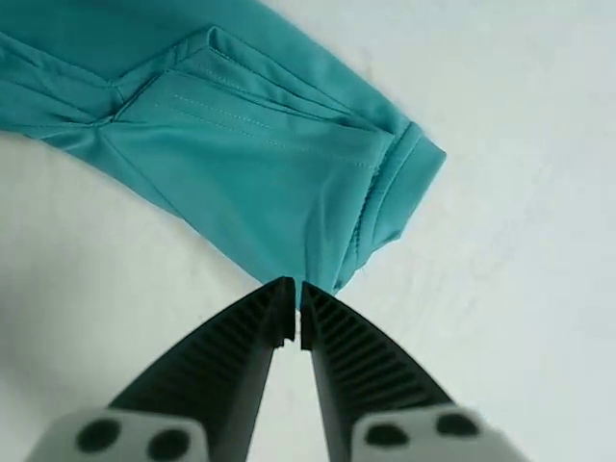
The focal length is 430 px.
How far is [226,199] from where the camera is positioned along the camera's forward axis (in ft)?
0.734

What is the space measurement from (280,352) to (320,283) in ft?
0.158

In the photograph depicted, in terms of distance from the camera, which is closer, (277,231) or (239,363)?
(239,363)

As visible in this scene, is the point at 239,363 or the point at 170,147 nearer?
the point at 239,363

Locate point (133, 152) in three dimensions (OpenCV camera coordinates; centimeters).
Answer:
(-9.1, -3.9, 21.4)

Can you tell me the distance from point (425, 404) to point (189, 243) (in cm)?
17.4

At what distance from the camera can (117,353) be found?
23.4 cm

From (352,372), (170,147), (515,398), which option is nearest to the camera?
(352,372)

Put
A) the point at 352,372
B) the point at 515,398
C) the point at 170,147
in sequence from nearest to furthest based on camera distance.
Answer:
the point at 352,372 < the point at 170,147 < the point at 515,398

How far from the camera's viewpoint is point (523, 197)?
0.809 feet

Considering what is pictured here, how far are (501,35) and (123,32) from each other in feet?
0.623

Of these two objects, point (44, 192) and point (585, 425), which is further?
point (585, 425)

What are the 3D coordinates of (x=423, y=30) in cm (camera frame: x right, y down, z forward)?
(5.4, -10.3, 22.4)

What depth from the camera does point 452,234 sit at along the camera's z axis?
0.806 feet

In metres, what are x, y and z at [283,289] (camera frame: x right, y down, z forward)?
(-0.010, 0.017, 0.127)

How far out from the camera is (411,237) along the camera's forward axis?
24.3 centimetres

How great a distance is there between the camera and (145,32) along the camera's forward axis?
20.6cm

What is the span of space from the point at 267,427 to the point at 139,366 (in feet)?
0.263

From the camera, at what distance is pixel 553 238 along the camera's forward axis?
253 mm

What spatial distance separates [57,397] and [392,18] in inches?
10.49

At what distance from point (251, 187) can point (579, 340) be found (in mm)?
218

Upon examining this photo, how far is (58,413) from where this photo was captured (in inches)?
9.25

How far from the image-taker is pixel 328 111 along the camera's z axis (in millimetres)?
223
